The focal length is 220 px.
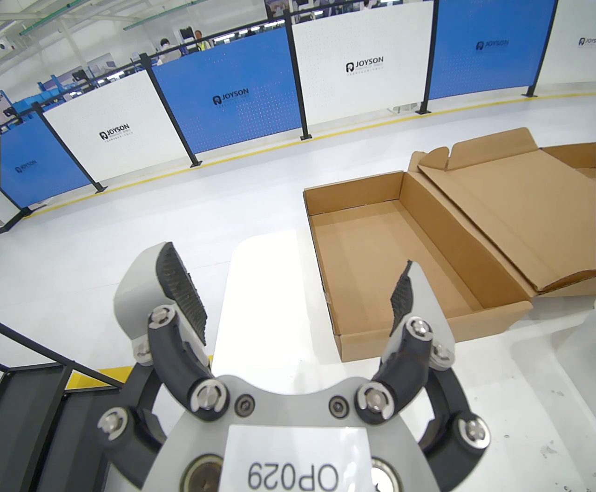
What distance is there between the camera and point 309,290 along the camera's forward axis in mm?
359

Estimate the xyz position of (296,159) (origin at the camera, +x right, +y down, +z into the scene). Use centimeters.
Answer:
(7.5, -96.1, 232.0)

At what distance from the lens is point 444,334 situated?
0.082m

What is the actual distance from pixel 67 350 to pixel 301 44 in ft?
10.191

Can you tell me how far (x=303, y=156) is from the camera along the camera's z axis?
2.333m

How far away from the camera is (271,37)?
6.744ft

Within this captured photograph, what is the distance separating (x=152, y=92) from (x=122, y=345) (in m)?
2.530

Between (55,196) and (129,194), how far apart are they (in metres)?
1.400

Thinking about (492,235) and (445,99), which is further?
(445,99)

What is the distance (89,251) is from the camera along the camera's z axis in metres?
1.846

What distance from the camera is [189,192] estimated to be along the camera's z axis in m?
2.261

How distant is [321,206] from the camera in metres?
0.472

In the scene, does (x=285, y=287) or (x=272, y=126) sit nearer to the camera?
(x=285, y=287)

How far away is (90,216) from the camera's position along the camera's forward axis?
2301 millimetres

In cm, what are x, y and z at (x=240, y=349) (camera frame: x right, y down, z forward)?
(-6.9, 13.6, 30.9)

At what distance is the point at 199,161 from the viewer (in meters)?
2.804

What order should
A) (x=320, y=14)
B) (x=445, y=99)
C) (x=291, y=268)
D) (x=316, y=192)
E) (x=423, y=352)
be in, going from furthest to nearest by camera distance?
1. (x=445, y=99)
2. (x=320, y=14)
3. (x=316, y=192)
4. (x=291, y=268)
5. (x=423, y=352)

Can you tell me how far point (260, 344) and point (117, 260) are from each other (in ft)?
6.226

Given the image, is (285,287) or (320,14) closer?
(285,287)

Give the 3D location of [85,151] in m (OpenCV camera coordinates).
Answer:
(-2.416, -1.192, 2.489)

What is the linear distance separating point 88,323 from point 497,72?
4.499 metres

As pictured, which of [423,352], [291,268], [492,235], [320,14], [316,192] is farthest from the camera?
[320,14]

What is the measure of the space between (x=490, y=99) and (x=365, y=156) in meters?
2.064
